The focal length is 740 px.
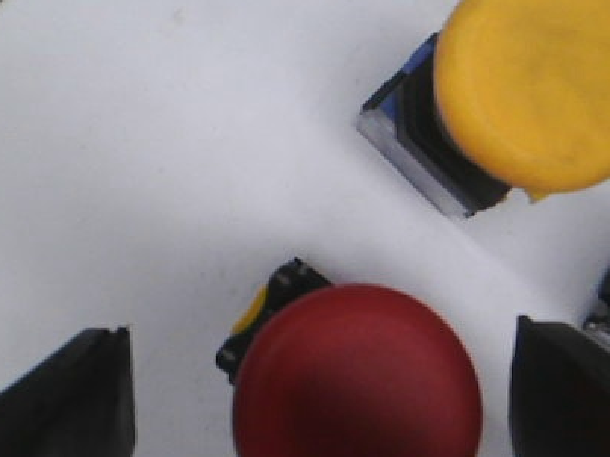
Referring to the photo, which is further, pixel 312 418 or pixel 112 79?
pixel 112 79

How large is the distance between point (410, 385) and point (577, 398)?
2.4cm

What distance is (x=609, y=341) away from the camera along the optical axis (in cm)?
18.4

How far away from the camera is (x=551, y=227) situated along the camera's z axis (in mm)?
193

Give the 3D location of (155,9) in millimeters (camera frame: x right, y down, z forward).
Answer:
(-38, -55, 186)

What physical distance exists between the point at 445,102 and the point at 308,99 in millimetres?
75

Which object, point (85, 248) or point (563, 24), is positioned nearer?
point (563, 24)

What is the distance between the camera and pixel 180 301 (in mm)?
186

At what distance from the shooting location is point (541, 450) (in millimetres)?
111

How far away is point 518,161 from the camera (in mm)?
117

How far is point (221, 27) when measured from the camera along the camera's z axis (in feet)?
0.616

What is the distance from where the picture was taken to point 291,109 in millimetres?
189

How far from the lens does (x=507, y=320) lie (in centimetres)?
19.2

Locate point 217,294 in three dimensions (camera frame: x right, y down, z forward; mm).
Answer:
(-22, 16, 186)

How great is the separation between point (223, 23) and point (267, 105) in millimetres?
24

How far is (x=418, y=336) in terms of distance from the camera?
11.3 cm

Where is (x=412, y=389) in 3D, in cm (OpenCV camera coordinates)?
(1.6, 2.4, 11.3)

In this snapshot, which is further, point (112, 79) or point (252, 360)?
point (112, 79)

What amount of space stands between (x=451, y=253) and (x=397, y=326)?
0.082 m

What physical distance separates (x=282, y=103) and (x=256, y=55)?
1.4 centimetres

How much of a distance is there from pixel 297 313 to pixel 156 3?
107 millimetres
